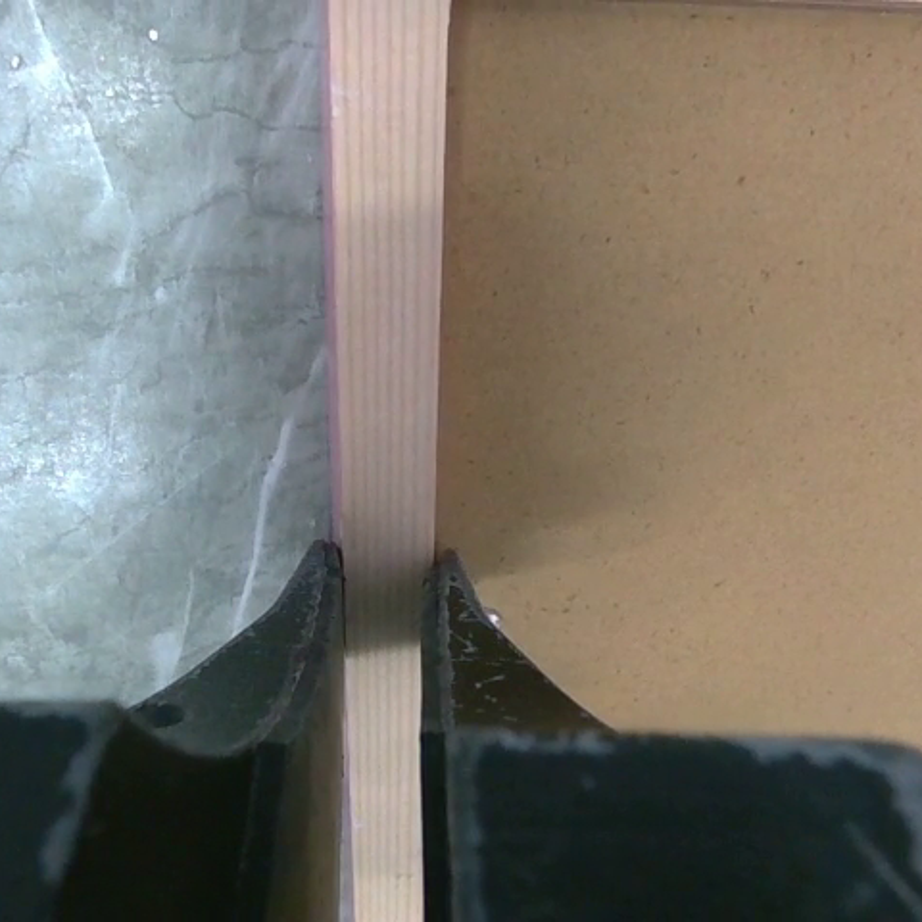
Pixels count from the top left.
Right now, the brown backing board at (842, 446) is 90 mm from the gripper tips.
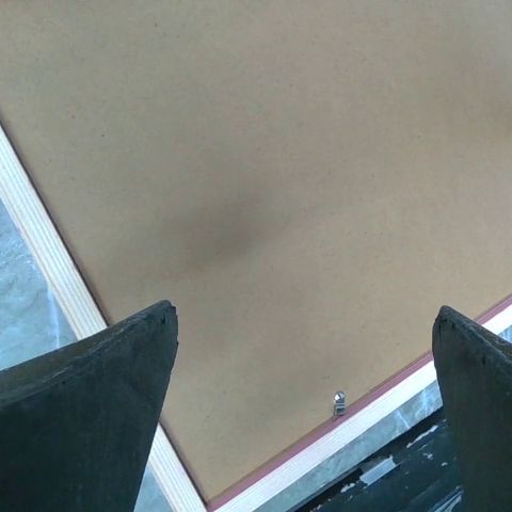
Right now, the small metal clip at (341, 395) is 200 mm from the gripper tips.
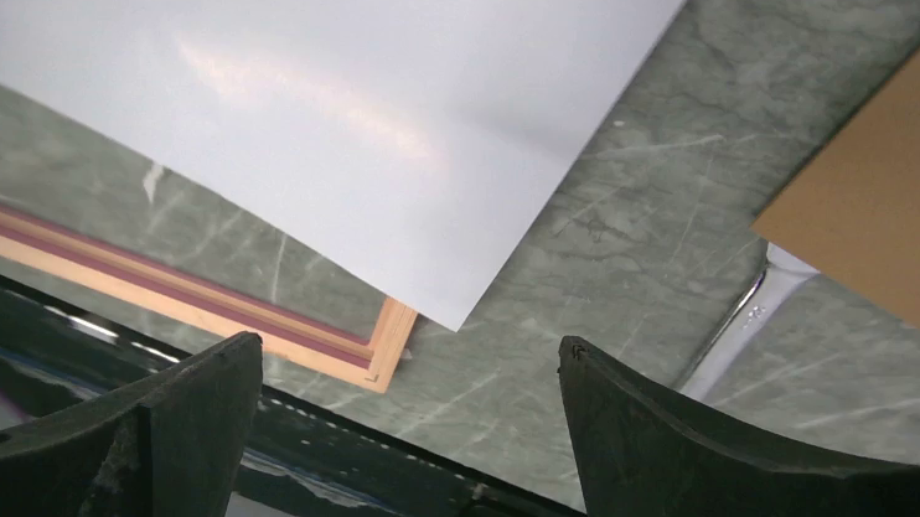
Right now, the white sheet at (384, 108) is 152 mm from the gripper tips.
